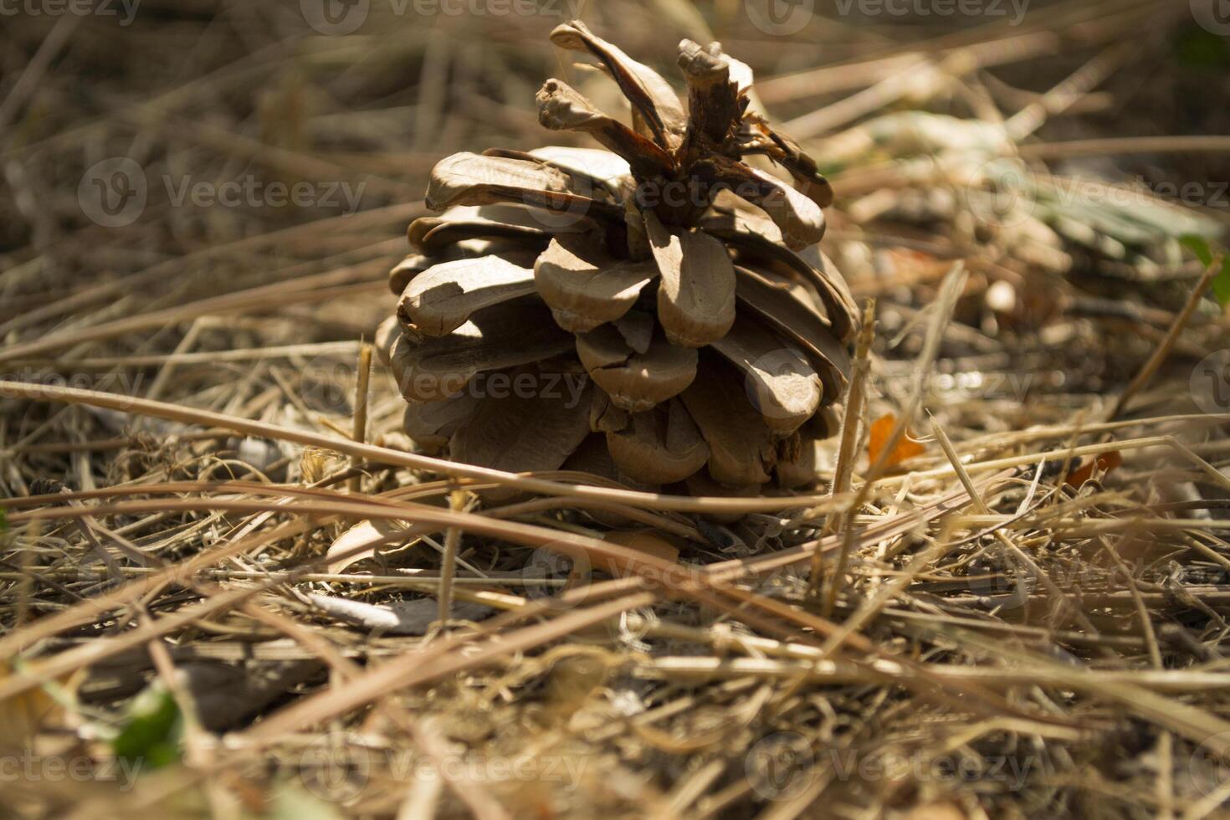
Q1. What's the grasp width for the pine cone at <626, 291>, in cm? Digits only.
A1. 6.9

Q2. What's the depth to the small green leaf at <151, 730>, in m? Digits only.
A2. 0.154

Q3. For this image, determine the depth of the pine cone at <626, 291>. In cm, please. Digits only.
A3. 18.6

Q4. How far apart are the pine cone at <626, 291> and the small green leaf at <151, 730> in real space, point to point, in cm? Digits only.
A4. 8.4

